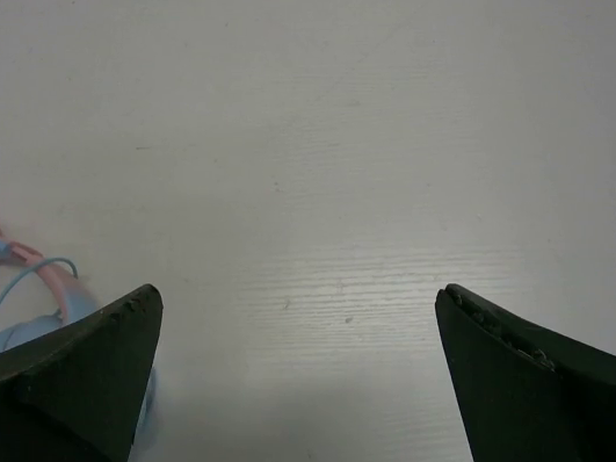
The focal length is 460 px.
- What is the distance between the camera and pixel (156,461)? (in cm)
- 25.4 cm, roughly.
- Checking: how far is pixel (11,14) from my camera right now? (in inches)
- Somewhere near 13.2 in.
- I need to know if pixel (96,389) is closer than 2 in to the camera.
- nope
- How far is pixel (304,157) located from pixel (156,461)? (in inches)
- It comes to 8.0 in.
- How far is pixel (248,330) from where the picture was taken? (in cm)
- Roughly 27.4 cm from the viewpoint.
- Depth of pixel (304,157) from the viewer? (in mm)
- That's 305 mm.
